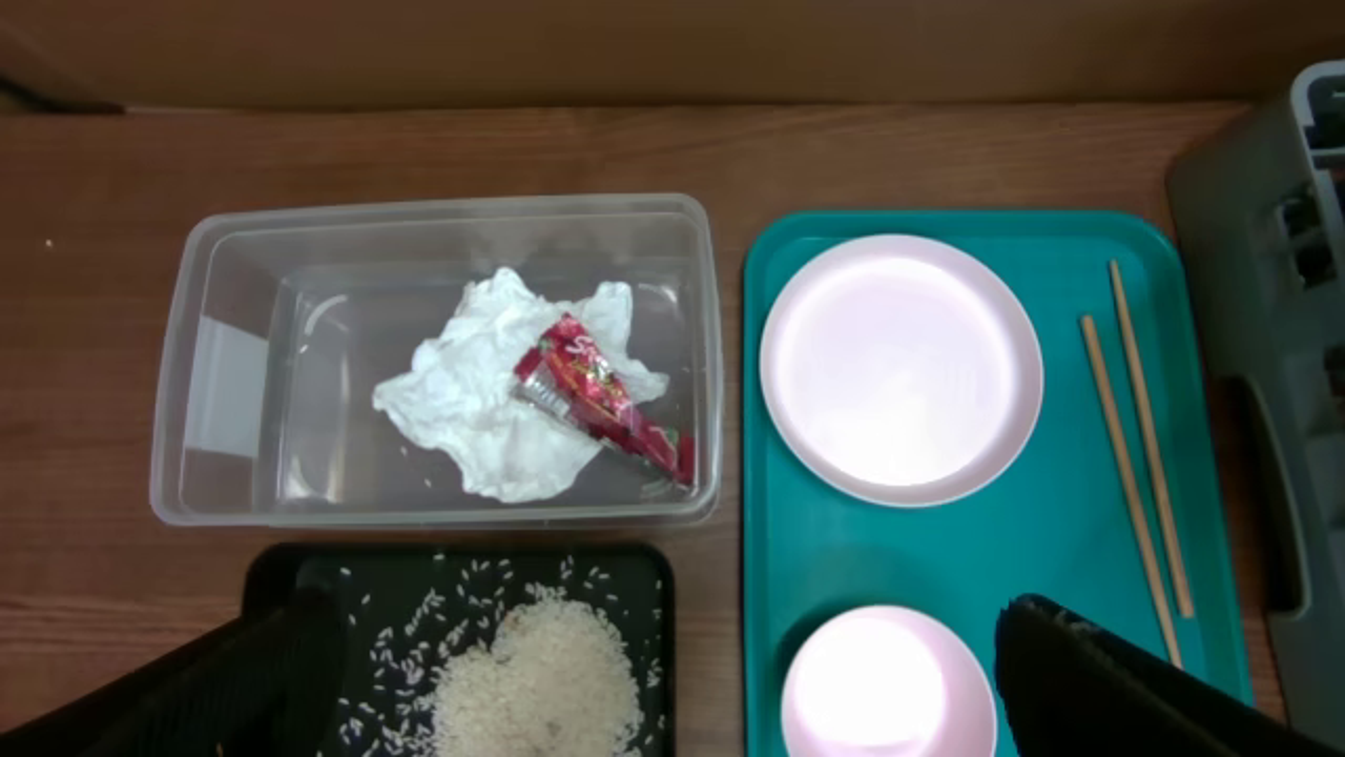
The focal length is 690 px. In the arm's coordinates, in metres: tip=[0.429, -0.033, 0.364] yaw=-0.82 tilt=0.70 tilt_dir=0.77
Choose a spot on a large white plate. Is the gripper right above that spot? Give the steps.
Large white plate: pixel (898, 343)
Spot straight below the gripper: (680, 564)
Offset right in the image ≈ 0.151 m
Offset up in the image ≈ 0.150 m
Image right, in the arm's axes = (cos(yaw), sin(yaw)) = (cos(-0.82), sin(-0.82)) = (0.682, -0.731)
Image up, in the arm's axes = (-sin(yaw), cos(yaw)) = (0.731, 0.682)
Move = offset right × image right + offset up × image up = 0.151 × (0.682, -0.731) + 0.150 × (0.731, 0.682) = (0.213, -0.008) m
Target = tip + move = (0.429, -0.033) + (0.213, -0.008) = (0.642, -0.041) m
Distance to move = √(0.213² + (-0.008)²) = 0.213 m
Lined up (within 0.02 m)? 0.213 ≥ 0.02, so no
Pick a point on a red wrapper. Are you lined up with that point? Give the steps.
Red wrapper: pixel (572, 385)
Spot straight below the gripper: (680, 564)
Offset right in the image ≈ -0.068 m
Offset up in the image ≈ 0.109 m
Image right, in the arm's axes = (cos(yaw), sin(yaw)) = (cos(-0.82), sin(-0.82)) = (0.682, -0.731)
Image up, in the arm's axes = (-sin(yaw), cos(yaw)) = (0.731, 0.682)
Move = offset right × image right + offset up × image up = -0.068 × (0.682, -0.731) + 0.109 × (0.731, 0.682) = (0.033, 0.124) m
Target = tip + move = (0.429, -0.033) + (0.033, 0.124) = (0.462, 0.091) m
Distance to move = √(0.033² + 0.124²) = 0.128 m
Lined up (within 0.02 m)? 0.128 ≥ 0.02, so no
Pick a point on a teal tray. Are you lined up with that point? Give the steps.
Teal tray: pixel (843, 554)
Spot straight below the gripper: (680, 564)
Offset right in the image ≈ 0.107 m
Offset up in the image ≈ 0.007 m
Image right, in the arm's axes = (cos(yaw), sin(yaw)) = (cos(-0.82), sin(-0.82)) = (0.682, -0.731)
Image up, in the arm's axes = (-sin(yaw), cos(yaw)) = (0.731, 0.682)
Move = offset right × image right + offset up × image up = 0.107 × (0.682, -0.731) + 0.007 × (0.731, 0.682) = (0.078, -0.073) m
Target = tip + move = (0.429, -0.033) + (0.078, -0.073) = (0.507, -0.106) m
Distance to move = √(0.078² + (-0.073)²) = 0.107 m
Lined up (within 0.02 m)? 0.107 ≥ 0.02, so no
